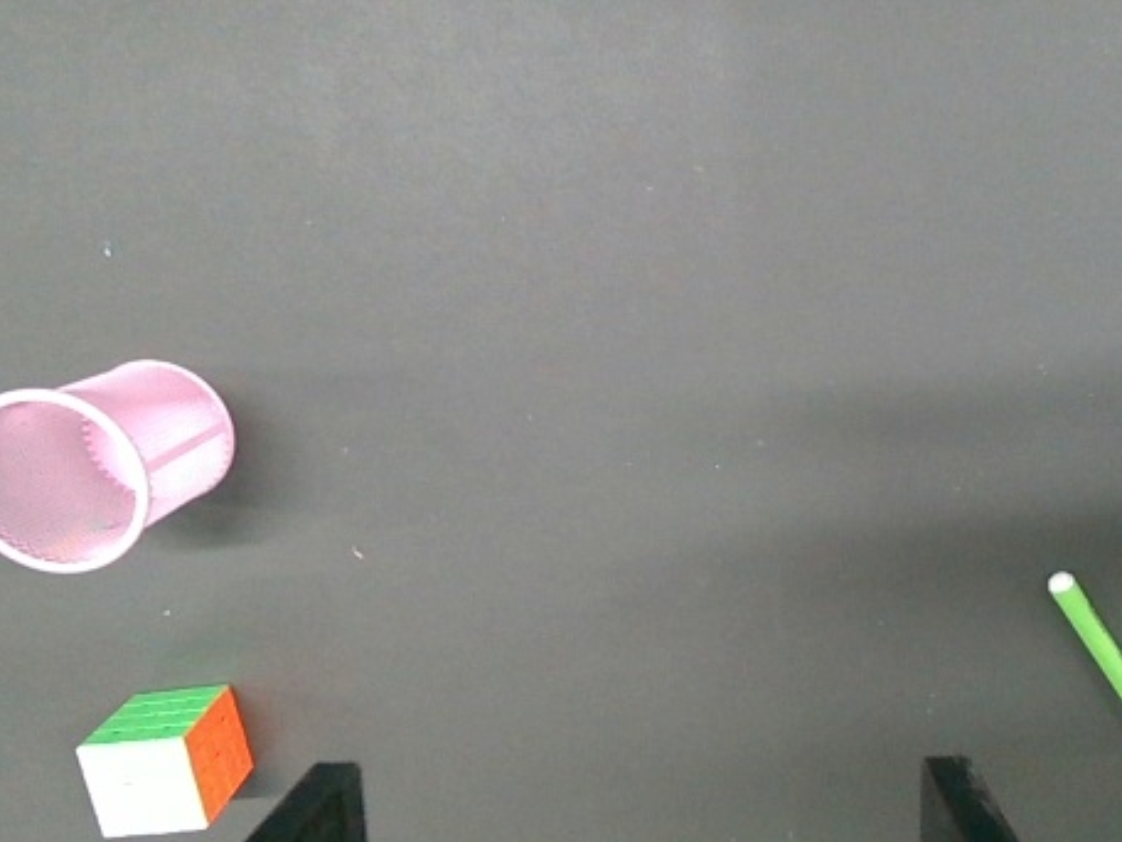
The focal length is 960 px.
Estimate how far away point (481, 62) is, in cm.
48.1
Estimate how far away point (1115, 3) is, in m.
0.474
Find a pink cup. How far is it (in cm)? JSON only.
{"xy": [87, 478], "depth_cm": 49.4}
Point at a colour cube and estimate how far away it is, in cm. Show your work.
Pixel: (163, 759)
Opposite edges: (148, 694), (187, 832)
Apparent size = sqrt((187 - 148)^2 + (832 - 694)^2) = 143 px
Actual size ≈ 8.5 cm
Distance from the camera = focal length * actual size / apparent size = 960 * 8.5 / 143 = 57.1 cm
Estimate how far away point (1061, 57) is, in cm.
48.1
